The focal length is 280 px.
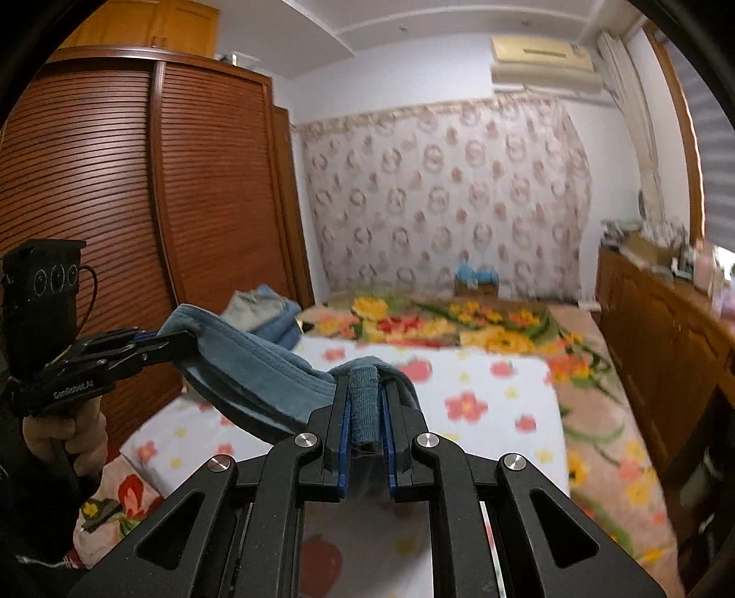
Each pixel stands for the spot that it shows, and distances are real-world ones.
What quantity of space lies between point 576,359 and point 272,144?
5.612ft

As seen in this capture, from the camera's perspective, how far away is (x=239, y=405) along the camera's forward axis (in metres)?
0.16

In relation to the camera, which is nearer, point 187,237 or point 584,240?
point 187,237

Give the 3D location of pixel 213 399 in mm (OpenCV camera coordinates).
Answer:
(-95, 52, 161)

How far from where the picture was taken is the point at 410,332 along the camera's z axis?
127.1 centimetres

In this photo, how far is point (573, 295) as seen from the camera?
5.944 ft

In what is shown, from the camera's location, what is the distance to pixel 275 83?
1.86 m

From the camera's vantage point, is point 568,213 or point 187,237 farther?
point 568,213

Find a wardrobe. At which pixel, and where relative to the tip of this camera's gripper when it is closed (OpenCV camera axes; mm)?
(138, 207), offset (-753, -404, 569)

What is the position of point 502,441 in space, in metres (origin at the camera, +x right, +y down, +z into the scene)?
(0.195, 0.172, 0.343)

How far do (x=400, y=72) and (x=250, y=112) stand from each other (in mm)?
1403

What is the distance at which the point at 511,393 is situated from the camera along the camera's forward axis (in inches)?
16.83

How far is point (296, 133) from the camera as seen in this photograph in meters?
2.17

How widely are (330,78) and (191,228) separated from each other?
2.03m

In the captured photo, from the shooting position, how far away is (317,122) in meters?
2.07

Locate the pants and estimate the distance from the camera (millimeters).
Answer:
(257, 364), 167 millimeters

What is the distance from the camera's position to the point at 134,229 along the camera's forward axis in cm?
69.8

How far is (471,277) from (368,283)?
0.90 m

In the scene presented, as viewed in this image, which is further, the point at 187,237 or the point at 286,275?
the point at 286,275
